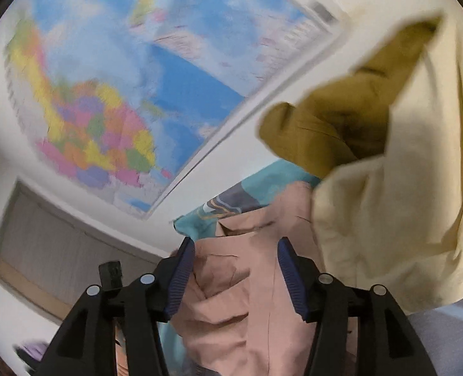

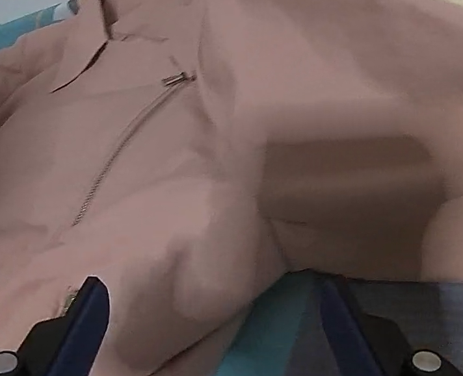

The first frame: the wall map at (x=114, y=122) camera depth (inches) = 12.5
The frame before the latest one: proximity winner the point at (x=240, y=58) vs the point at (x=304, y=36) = point at (x=304, y=36)
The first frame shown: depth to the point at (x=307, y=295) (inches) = 2.6
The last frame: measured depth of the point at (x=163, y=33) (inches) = 14.3
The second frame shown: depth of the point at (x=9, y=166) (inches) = 11.8
